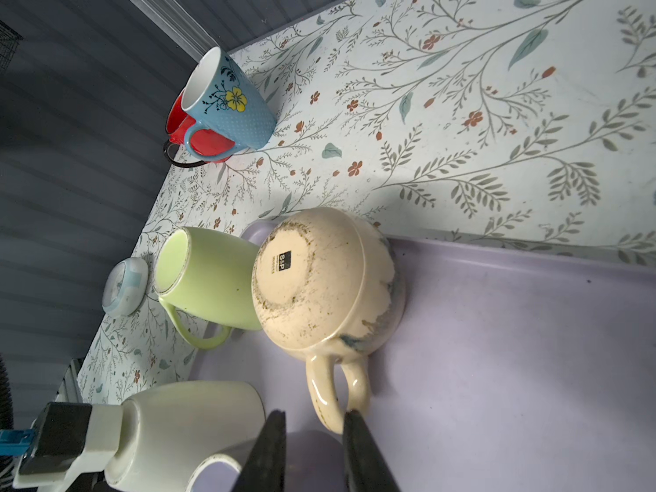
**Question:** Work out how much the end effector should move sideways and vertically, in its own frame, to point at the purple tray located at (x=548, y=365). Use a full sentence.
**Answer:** The gripper should go 127 millimeters to the right and 32 millimeters down.

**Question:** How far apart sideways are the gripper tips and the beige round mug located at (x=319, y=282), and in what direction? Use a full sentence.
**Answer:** The sideways correction needed to align the end effector with the beige round mug located at (x=319, y=282) is 4 millimeters to the right.

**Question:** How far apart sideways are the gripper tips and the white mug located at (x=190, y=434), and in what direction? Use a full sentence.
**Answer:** The sideways correction needed to align the end effector with the white mug located at (x=190, y=434) is 94 millimeters to the left.

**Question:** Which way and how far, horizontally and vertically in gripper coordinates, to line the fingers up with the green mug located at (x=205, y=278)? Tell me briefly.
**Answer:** You'd move 87 millimeters to the left and 36 millimeters down.

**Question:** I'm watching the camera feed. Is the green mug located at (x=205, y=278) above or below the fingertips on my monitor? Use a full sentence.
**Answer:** In the camera image, the green mug located at (x=205, y=278) is above the fingertips.

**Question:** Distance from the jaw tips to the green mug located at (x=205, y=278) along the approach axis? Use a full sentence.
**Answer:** Only counting the approach direction, the green mug located at (x=205, y=278) is forward of the fingertip plane by 148 millimeters.

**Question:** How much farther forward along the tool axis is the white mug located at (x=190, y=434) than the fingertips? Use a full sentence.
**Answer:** Along the tool axis, the white mug located at (x=190, y=434) sits beyond the tool tip by 86 millimeters.

